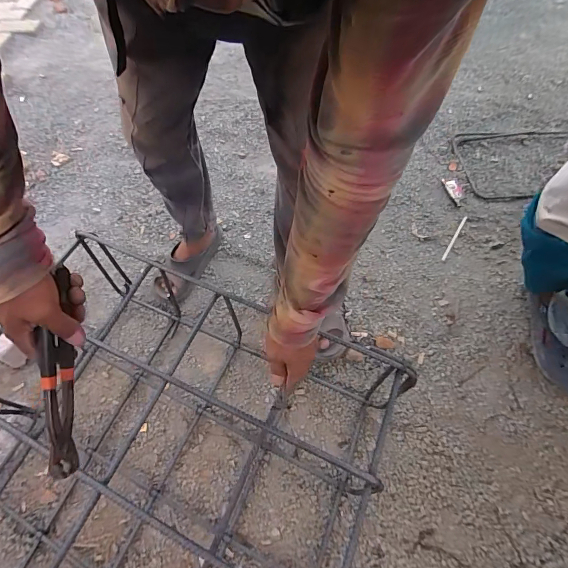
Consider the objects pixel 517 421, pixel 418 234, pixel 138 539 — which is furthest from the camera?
pixel 418 234

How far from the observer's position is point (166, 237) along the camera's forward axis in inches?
39.62

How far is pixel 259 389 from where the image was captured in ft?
2.65

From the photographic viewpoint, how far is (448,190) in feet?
3.44

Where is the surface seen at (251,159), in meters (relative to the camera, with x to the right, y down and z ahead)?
(-0.110, -0.406, 1.147)

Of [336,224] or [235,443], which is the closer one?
[336,224]

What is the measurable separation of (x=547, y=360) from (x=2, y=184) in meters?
0.96

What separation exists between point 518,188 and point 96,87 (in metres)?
1.50

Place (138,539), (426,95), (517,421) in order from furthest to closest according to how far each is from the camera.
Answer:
(517,421), (138,539), (426,95)

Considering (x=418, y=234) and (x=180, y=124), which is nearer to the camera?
(x=180, y=124)

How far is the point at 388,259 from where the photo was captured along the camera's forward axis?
95.8 centimetres

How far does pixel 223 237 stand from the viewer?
1.00m

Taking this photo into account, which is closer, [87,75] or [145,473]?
[145,473]

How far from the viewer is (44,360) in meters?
0.36

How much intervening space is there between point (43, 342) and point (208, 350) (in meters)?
0.50

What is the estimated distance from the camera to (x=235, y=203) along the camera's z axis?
1.06 m

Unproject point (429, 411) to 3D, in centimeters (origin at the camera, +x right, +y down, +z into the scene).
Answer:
(30.0, 26.4, 77.6)

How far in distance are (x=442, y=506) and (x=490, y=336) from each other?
1.204ft

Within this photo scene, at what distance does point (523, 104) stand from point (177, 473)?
4.806 feet

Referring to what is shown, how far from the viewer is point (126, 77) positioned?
550 millimetres

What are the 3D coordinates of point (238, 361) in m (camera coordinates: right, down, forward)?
(-0.108, 0.179, 0.841)

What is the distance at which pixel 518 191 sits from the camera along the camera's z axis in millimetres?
1032

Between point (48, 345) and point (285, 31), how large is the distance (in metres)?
0.49
